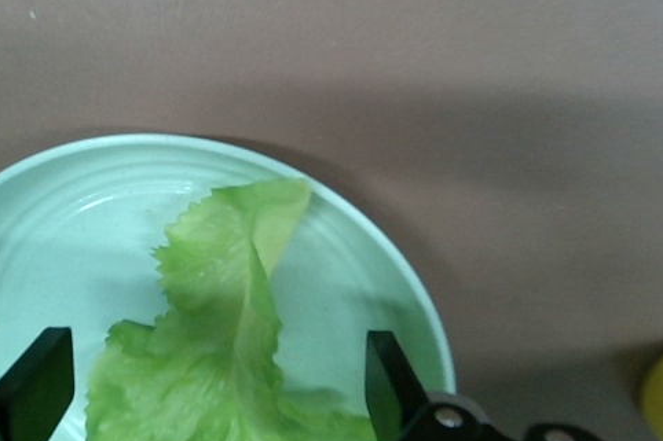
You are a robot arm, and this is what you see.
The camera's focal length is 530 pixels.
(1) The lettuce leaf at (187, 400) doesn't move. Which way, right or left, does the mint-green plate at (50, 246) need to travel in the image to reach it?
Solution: right
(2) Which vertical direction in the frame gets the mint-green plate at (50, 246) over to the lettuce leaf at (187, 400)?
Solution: down
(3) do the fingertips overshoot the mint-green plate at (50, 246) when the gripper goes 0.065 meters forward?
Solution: Yes.
